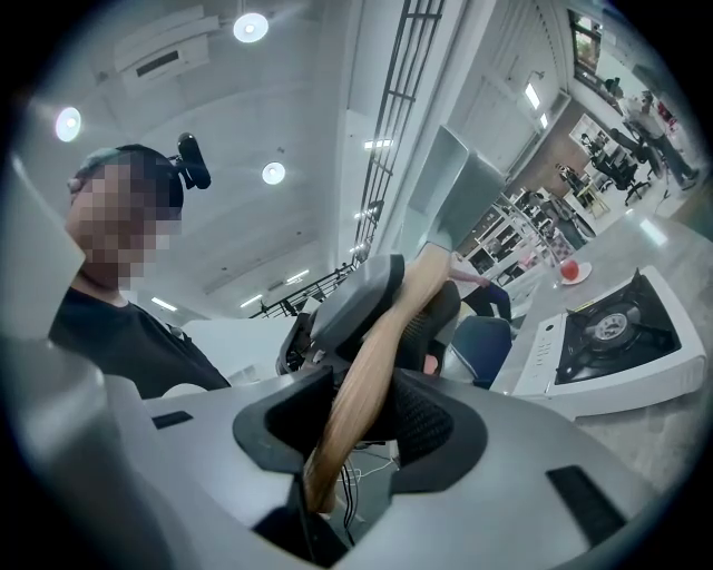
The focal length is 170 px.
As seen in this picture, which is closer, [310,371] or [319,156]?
[310,371]

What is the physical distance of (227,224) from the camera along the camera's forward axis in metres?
3.454

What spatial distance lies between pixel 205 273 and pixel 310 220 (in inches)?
142.23

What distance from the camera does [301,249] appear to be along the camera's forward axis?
5742 mm

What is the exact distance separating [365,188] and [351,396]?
3769 millimetres

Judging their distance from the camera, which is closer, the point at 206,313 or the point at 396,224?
the point at 396,224

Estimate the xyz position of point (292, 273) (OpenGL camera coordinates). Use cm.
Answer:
(-256.9, 45.5, -617.1)

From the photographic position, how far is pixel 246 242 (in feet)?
13.823

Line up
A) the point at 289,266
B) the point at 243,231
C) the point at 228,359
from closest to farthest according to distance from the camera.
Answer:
1. the point at 228,359
2. the point at 243,231
3. the point at 289,266

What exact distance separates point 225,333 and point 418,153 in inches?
188.94

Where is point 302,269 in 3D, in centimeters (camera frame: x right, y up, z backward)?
(-221.4, 59.1, -631.2)

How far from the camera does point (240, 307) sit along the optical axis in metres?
5.567

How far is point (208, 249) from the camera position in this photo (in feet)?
11.717

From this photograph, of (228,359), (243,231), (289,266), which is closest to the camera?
(228,359)

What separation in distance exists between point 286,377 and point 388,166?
3.297 metres

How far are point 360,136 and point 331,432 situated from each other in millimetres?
4223

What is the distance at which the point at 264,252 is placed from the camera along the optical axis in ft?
15.950

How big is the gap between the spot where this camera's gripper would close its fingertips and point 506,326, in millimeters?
1002

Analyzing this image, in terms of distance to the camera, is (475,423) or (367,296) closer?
(475,423)

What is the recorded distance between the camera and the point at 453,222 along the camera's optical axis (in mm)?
108

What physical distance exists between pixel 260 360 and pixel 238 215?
11.228ft

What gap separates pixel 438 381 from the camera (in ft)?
0.228

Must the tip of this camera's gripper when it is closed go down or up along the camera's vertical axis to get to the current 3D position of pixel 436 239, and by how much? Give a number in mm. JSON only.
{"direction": "up", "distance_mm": 84}

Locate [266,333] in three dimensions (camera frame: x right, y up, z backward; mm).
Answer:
(-1944, -1013, -3197)

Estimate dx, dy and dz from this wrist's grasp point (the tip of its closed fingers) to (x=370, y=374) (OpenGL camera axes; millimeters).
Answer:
(12, 8, 28)

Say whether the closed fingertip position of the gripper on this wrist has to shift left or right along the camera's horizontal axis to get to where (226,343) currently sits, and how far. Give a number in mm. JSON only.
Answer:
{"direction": "left", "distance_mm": 2807}

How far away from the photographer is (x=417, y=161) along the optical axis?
188.2 cm
